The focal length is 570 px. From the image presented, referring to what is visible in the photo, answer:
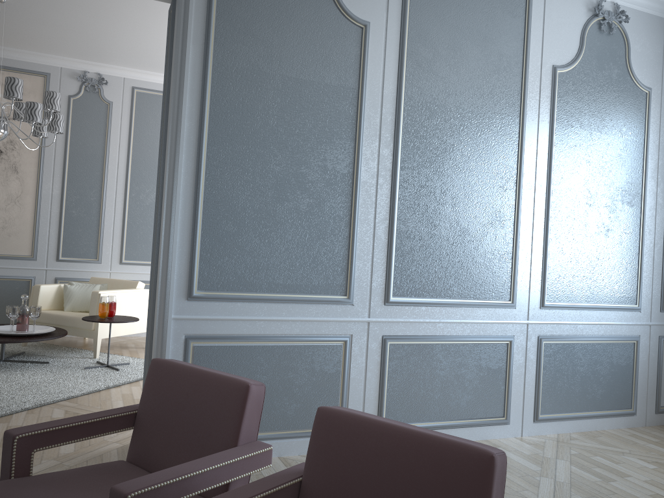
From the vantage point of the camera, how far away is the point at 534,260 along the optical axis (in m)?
3.35

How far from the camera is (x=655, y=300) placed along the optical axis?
3.74 meters

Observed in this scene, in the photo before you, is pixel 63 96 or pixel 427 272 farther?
pixel 63 96

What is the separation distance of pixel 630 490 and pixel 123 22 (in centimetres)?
465

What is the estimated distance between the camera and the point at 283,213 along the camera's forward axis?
276cm

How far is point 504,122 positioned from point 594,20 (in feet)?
3.10

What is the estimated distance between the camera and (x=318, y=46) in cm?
283

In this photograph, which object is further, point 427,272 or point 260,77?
point 427,272

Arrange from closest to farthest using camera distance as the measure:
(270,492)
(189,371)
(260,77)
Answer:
(270,492), (189,371), (260,77)

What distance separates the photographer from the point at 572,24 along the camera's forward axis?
11.4ft

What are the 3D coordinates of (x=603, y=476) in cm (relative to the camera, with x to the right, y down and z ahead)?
(130, 114, 276)

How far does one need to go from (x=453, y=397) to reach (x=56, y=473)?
213 cm

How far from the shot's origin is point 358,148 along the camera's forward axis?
2905 millimetres

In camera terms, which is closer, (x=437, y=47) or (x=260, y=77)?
(x=260, y=77)

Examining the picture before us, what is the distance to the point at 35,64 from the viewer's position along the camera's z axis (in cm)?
561

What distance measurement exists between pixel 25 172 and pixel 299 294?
4.05 metres

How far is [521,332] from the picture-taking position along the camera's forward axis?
3.32 m

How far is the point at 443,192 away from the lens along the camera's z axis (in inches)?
123

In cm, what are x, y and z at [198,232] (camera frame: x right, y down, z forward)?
(-60, -3, 260)

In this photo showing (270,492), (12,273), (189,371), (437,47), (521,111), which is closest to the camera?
(270,492)

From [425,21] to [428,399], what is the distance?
2020mm

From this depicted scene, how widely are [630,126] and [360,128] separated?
1906 mm

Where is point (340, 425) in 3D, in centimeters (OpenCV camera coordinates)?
(2, 43, 132)
